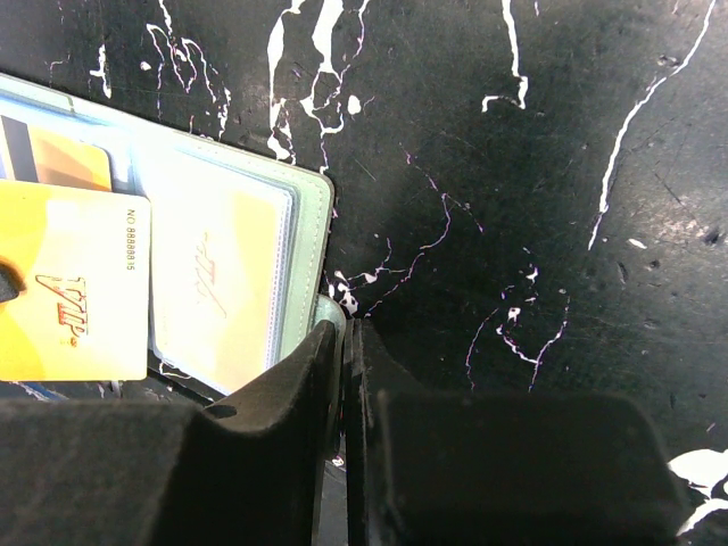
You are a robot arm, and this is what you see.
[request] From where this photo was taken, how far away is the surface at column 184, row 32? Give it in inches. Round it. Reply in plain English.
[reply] Estimated at 5 inches.
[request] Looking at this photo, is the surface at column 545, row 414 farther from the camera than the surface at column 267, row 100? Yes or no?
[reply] no
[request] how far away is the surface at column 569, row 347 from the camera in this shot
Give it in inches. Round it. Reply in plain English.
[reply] 5 inches from the camera.
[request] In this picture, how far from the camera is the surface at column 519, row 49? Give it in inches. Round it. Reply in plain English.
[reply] 4 inches from the camera.
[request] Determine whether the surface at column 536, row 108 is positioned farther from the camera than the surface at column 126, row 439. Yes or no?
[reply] yes
